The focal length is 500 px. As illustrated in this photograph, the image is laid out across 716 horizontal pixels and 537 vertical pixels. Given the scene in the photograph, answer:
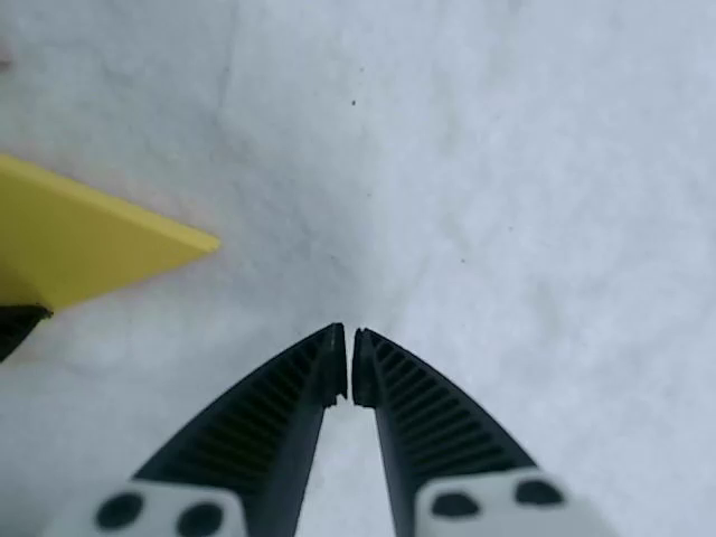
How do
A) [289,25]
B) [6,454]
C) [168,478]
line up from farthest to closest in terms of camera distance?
[6,454]
[289,25]
[168,478]

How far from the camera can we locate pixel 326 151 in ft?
0.395

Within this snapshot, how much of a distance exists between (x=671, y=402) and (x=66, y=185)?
0.166 meters

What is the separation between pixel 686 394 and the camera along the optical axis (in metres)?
0.142

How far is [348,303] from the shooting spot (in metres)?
0.131

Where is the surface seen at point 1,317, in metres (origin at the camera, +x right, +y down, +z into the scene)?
(-0.089, 0.012, 0.122)

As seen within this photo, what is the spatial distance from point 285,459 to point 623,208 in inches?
3.92

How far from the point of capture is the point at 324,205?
0.124 metres

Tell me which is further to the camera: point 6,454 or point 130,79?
point 6,454

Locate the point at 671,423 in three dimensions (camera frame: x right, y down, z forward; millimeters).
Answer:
(86, 44, 144)

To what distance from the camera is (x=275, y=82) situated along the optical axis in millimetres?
116

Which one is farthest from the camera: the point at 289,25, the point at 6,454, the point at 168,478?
the point at 6,454

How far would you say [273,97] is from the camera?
117mm

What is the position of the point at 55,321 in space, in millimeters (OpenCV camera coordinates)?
(-80, 13, 129)

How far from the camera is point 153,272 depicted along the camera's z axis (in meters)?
0.124

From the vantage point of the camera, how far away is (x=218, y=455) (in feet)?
0.281

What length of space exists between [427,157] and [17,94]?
0.095 meters

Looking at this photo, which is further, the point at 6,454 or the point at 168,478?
the point at 6,454

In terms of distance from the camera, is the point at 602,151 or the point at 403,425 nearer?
the point at 403,425

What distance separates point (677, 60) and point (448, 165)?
58 mm

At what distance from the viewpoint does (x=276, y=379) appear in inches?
4.18

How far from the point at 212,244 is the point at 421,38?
69mm

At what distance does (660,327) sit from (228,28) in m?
0.132
